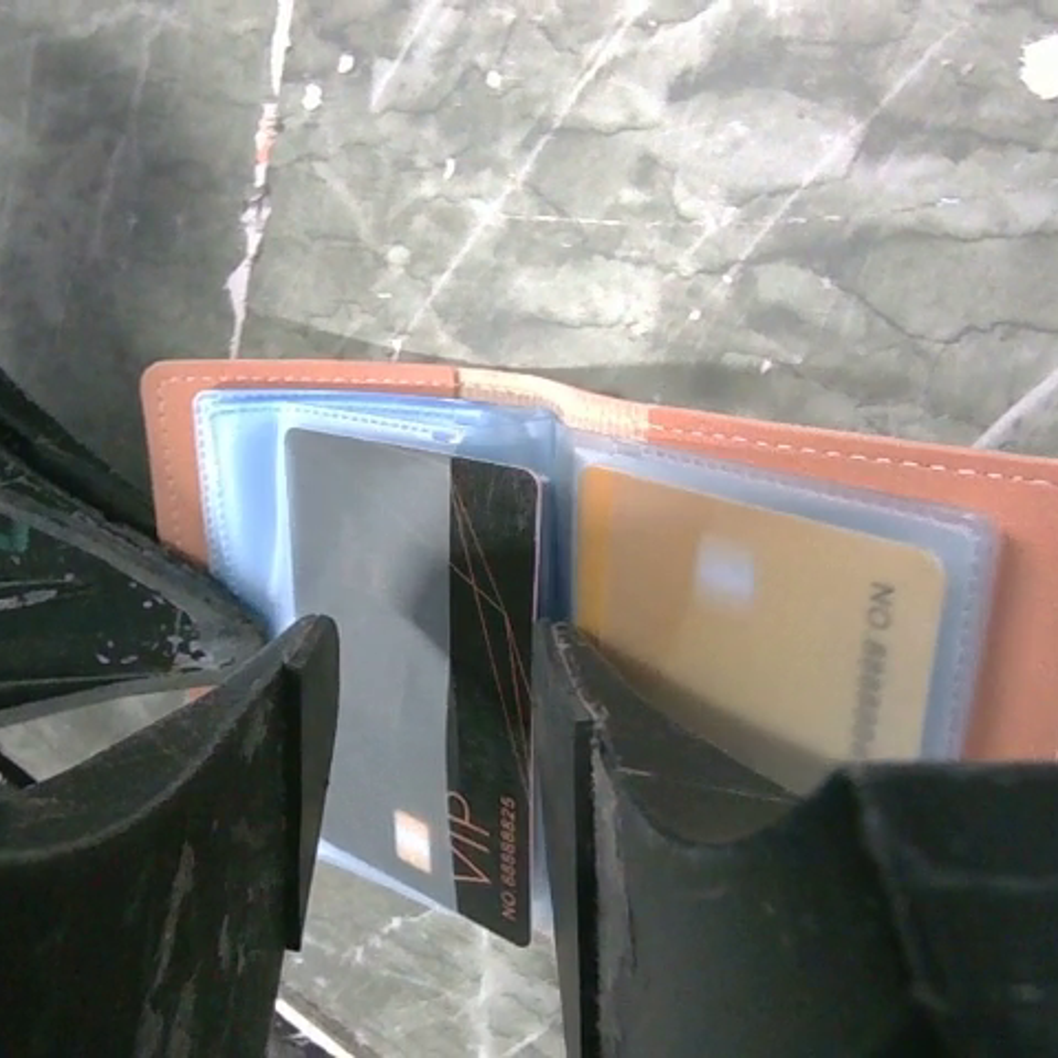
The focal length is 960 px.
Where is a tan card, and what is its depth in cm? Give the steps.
Location: (761, 611)
Endpoints: (576, 597), (929, 685)
Size in pixels = √((929 − 576)² + (685 − 597)²) = 364 px
Real size ≈ 4.8 cm
Distance = focal length × real size ÷ size in pixels = 960 × 4.8 ÷ 364 = 12.7 cm
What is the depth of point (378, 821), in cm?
17.6
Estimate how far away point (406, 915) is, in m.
0.205
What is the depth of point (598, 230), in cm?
14.5
